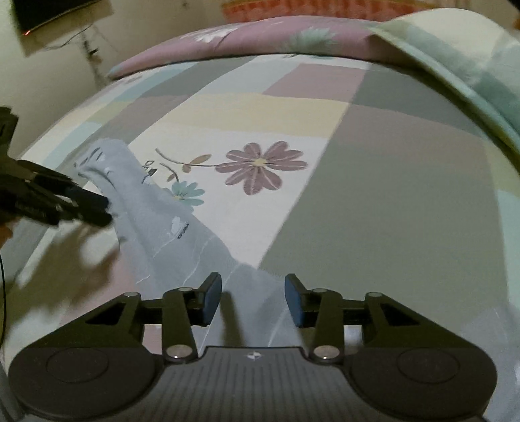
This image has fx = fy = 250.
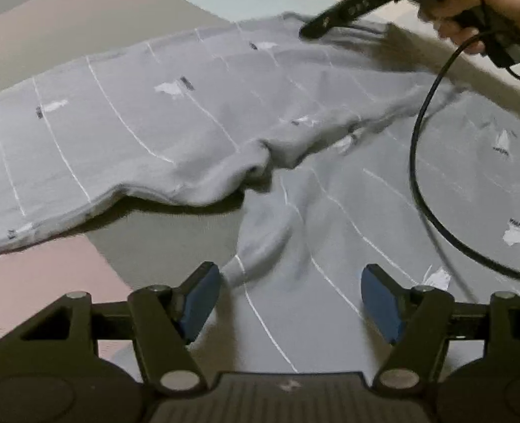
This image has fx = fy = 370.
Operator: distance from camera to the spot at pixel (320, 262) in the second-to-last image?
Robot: 20.0 cm.
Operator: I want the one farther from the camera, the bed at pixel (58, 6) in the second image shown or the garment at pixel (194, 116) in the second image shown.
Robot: The bed.
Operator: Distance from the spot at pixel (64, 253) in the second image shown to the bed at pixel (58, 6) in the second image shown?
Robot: 35.5 cm.
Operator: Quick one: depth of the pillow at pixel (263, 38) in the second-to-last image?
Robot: 64.1 cm.
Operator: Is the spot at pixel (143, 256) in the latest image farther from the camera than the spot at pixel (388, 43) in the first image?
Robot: No.
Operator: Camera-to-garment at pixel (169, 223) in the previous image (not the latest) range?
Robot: 25.1 cm.
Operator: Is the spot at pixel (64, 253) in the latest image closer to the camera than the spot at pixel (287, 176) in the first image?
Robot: Yes.
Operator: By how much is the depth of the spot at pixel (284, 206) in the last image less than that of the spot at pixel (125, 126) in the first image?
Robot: 27.1 cm.
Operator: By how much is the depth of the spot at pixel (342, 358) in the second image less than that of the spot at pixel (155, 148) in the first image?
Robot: 21.1 cm.
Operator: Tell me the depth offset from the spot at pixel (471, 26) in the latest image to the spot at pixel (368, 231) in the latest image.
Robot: -5.0 cm.
